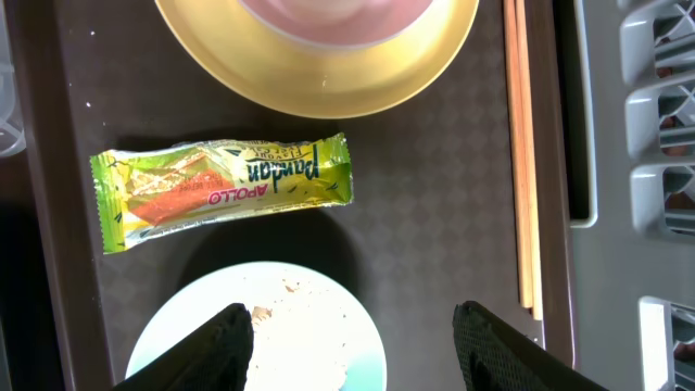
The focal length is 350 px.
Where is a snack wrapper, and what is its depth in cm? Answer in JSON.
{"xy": [175, 189], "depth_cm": 18.9}
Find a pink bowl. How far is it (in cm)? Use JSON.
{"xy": [349, 23], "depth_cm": 18.6}
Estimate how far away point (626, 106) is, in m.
0.19
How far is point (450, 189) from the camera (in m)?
0.23
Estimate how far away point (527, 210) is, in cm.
23.4
